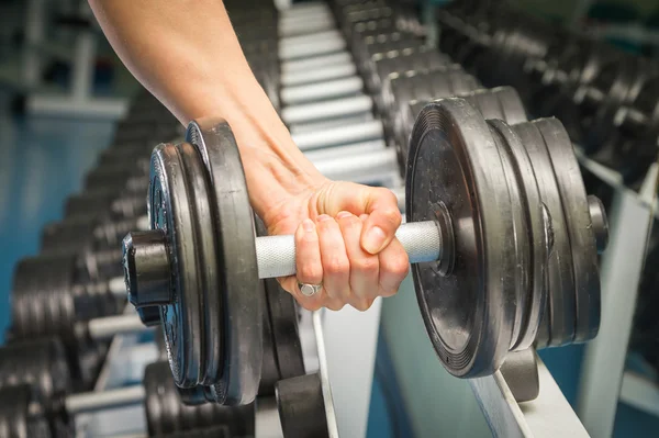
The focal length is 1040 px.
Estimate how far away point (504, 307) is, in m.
0.696
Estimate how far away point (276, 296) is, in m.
0.860
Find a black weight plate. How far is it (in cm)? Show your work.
Pixel: (232, 261)
Edges: (216, 119), (247, 402)
Size in the image = sqrt((247 - 216)^2 + (402 - 119)^2) = 285 px
True size: about 18.6 cm
Depth = focal length * true size / size in the image = 1040 * 18.6 / 285 = 67.9 cm
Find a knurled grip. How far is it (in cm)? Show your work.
Pixel: (408, 236)
Edges: (256, 256), (440, 238)
Size in the image = sqrt((440 - 256)^2 + (256 - 238)^2) = 185 px
True size: about 13.7 cm
Depth = focal length * true size / size in the image = 1040 * 13.7 / 185 = 77.0 cm
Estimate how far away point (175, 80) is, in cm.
83.0
